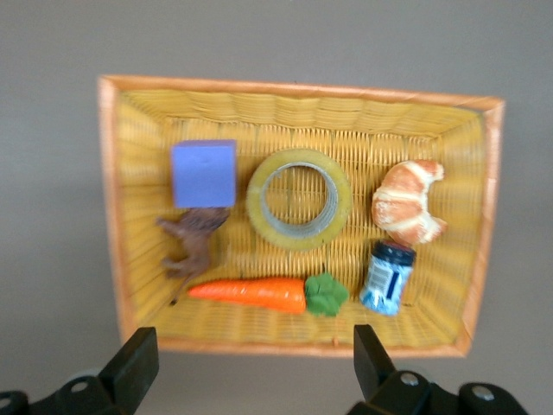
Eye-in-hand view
For alignment with the purple cube, the direction of travel is left.
Measured from the fingertips, the yellow basket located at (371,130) is 28.5 cm away.
You point straight at the tape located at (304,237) after moving 4.1 cm right and 0.6 cm up.
For the fingertips to be even with the purple cube, the arm must advance 17.5 cm.
